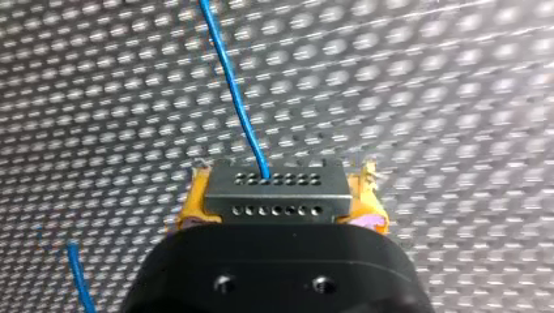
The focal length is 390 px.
point (x=182, y=161) depth value: 32.6cm
point (x=144, y=200)/the connector near (x=275, y=181) closer to camera: The connector near (x=275, y=181)
point (x=26, y=274) camera range: 43.9cm
Euclidean distance the connector near (x=275, y=181) to point (x=182, y=161): 22.4cm
depth order point (x=56, y=110) vs point (x=183, y=51) - farther: Point (x=56, y=110)
point (x=122, y=178) depth: 35.0cm
point (x=77, y=102) depth value: 33.5cm
point (x=77, y=102) / point (x=183, y=51) distance: 11.4cm
